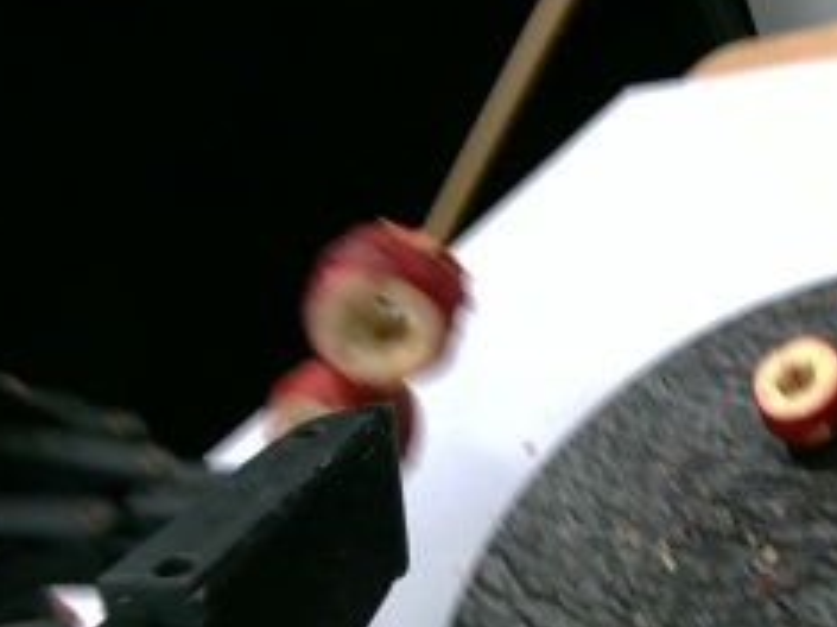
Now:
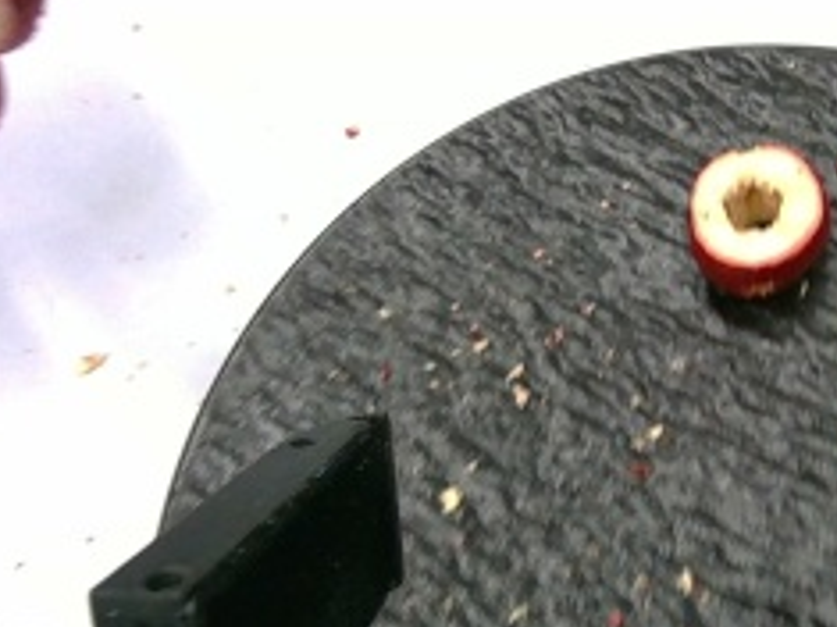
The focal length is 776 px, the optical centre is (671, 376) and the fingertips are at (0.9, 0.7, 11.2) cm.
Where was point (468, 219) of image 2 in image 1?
[615, 465]
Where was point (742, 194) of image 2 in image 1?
[788, 375]
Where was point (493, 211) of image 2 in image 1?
[631, 455]
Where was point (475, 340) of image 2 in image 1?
[631, 537]
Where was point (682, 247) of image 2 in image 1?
[764, 434]
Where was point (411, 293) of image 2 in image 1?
[583, 520]
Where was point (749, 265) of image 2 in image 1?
[802, 415]
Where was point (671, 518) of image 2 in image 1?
[795, 610]
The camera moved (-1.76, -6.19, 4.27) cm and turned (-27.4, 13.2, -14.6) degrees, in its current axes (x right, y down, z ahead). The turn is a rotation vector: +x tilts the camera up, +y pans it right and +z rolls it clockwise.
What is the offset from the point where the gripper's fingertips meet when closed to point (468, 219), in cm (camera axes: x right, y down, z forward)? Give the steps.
In image 1: (615, 465)
Lens distortion: small
Corrected for the turn = (615, 465) rotated by (27.4, -13.2, 14.6) degrees = (445, 32)
Disparity in y = 32 - 219 = -187 px
Pixels from centre = 32 - 376 = -344 px
Depth = (focal length * move down - pixels from centre * move ahead) / disparity = (776 * (-6.19) - (-344) * 4.27) / (-187) = (-4803.44 - (-1468.88)) / (-187) = -3334.56 / (-187) = 17.8 cm
Right of the camera = (x - centre x) * depth / focal length = (468 - 671) * 17.8 / 776 = -4.7 cm
Down from the camera = (y - centre y) * depth / focal length = (219 - 376) * 17.8 / 776 = -3.6 cm
Offset = (right, down, depth) - fingertips = (-4.7, -3.6, 17.8) - (0.9, 0.7, 11.2) = (-5.6, -4.3, 6.6) cm
If I closed now, would that point be between the fingertips? no
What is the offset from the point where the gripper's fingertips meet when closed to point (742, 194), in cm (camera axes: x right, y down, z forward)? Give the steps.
In image 1: (788, 375)
Lens distortion: small
Corrected for the turn = (788, 375) rotated by (27.4, -13.2, 14.6) degrees = (658, -12)
Disparity in y = -12 - 194 = -206 px
Pixels from centre = -12 - 376 = -388 px
Depth = (focal length * move down - pixels from centre * move ahead) / disparity = (776 * (-6.19) - (-388) * 4.27) / (-206) = (-4803.44 - (-1656.76)) / (-206) = -3146.68 / (-206) = 15.3 cm
Right of the camera = (x - centre x) * depth / focal length = (742 - 671) * 15.3 / 776 = 1.4 cm
Down from the camera = (y - centre y) * depth / focal length = (194 - 376) * 15.3 / 776 = -3.6 cm
Offset = (right, down, depth) - fingertips = (1.4, -3.6, 15.3) - (0.9, 0.7, 11.2) = (0.5, -4.3, 4.1) cm
If I closed now, would that point be between the fingertips? no
